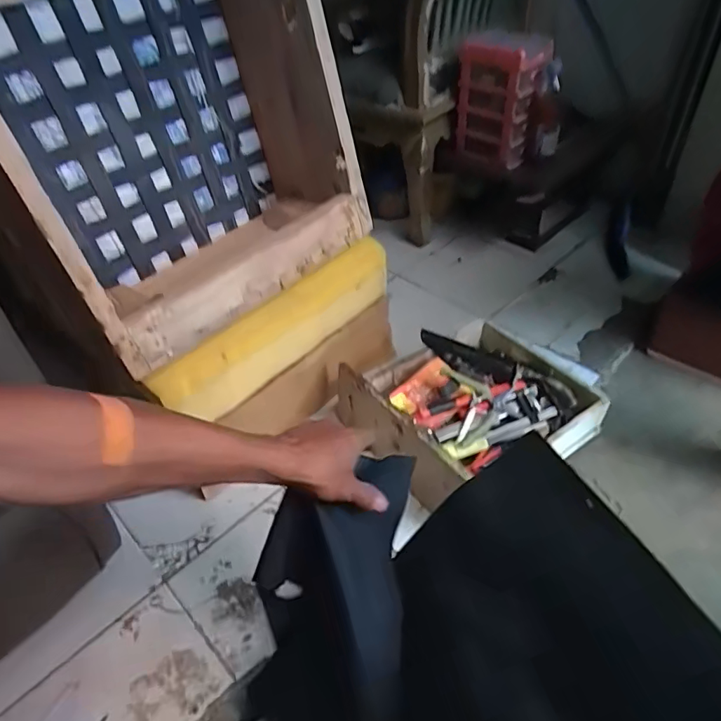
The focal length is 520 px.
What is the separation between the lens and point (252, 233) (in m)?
1.017

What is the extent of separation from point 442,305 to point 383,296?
0.414 meters

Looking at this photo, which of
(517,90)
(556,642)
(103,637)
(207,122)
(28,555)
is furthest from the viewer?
(517,90)

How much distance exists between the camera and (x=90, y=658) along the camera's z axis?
759 mm

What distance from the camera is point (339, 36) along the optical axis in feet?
4.480

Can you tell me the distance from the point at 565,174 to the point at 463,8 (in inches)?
19.70

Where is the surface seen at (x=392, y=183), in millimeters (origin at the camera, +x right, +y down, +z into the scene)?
(93, -516, 1506)

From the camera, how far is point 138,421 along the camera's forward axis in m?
0.352

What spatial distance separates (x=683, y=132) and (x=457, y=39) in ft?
2.094

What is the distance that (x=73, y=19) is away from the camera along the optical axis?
651 mm

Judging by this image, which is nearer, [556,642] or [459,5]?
[556,642]

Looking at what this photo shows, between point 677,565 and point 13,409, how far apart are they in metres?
0.886

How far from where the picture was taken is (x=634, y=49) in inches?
52.96

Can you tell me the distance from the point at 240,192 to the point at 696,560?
0.996 m

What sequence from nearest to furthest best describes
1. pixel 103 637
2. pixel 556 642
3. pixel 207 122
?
pixel 556 642 < pixel 103 637 < pixel 207 122

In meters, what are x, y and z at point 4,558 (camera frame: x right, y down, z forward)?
(-0.426, 0.237, 0.618)

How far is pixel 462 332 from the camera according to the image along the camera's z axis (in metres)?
1.129

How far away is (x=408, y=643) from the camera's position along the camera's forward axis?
1.874 ft

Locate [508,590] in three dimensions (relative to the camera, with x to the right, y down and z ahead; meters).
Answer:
(0.166, 0.257, 0.578)

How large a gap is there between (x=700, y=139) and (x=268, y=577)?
1396 millimetres

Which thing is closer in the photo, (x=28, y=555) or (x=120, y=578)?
(x=28, y=555)

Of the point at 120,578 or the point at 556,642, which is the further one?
the point at 120,578

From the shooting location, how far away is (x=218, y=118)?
0.906 m
